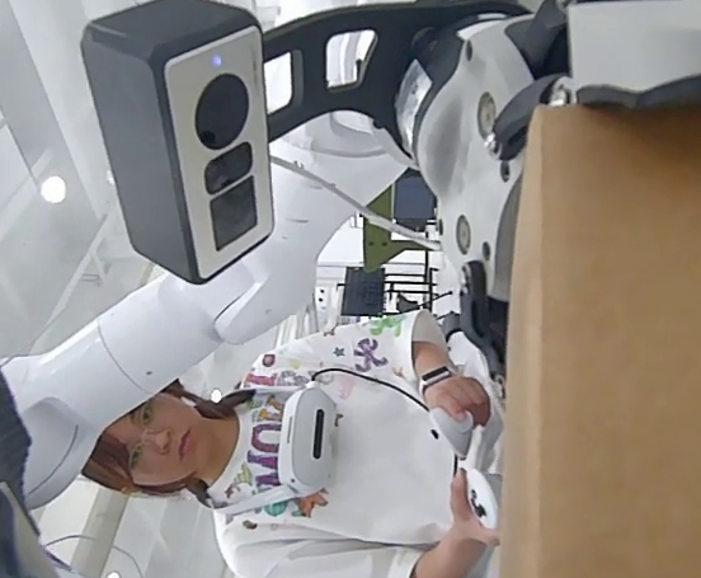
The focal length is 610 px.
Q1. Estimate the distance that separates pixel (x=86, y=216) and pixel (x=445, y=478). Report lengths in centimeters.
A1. ~618.5 centimeters

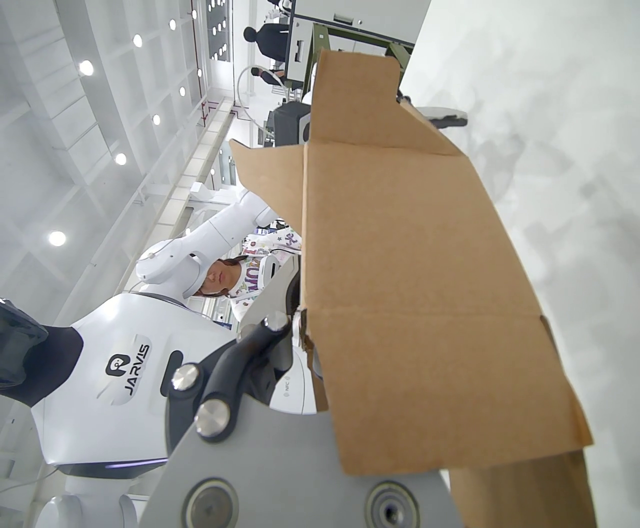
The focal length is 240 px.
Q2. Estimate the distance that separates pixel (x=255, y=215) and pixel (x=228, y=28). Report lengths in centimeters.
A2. ~805.0 centimeters

